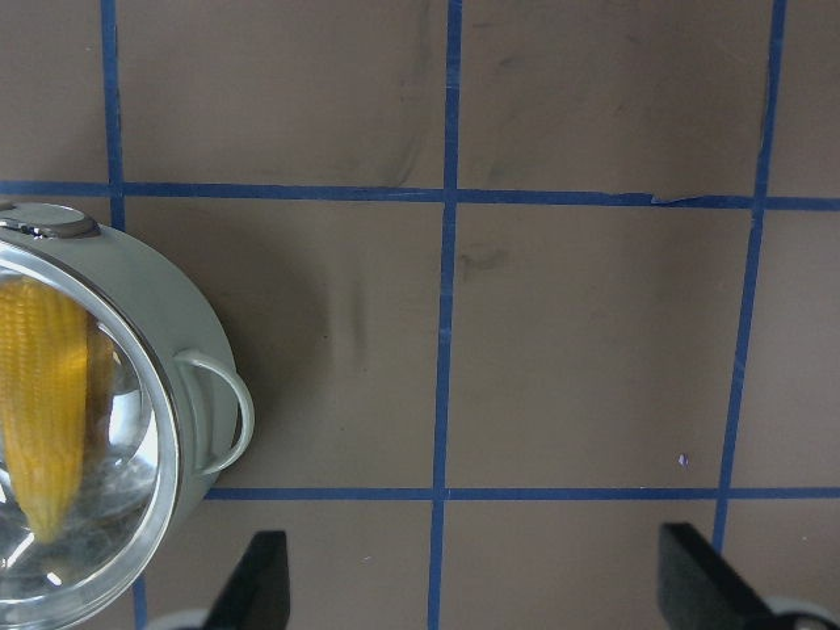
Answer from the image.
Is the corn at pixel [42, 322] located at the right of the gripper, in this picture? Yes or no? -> No
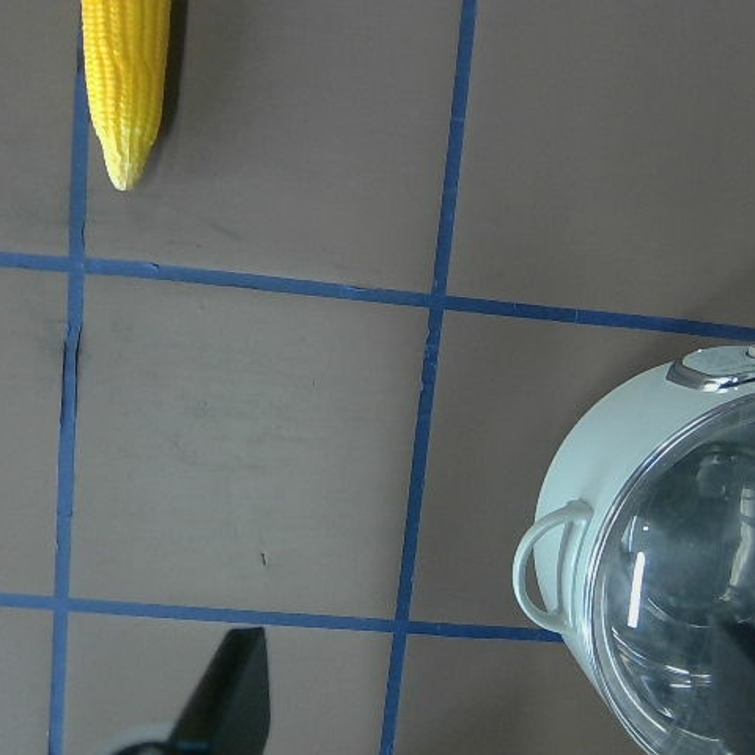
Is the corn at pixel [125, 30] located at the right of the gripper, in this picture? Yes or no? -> No
